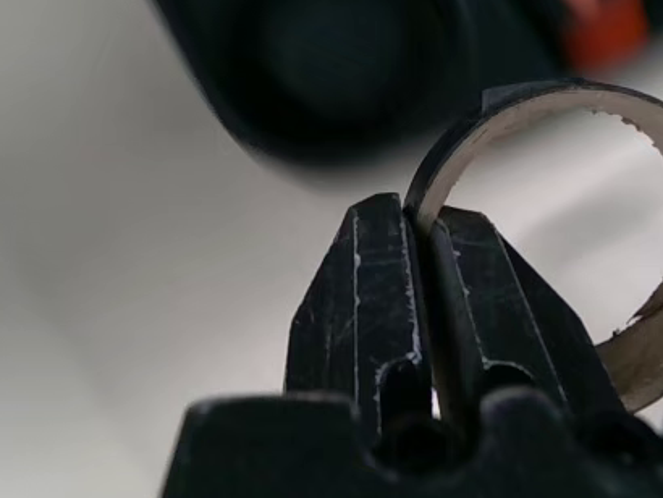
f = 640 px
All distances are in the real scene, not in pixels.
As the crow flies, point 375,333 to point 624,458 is 2.7 centimetres.
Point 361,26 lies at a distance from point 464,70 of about 2.7 centimetres.
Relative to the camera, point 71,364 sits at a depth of 16.4 centimetres.
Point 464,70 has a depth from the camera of 14.4 centimetres.
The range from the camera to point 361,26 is 14.9 centimetres.
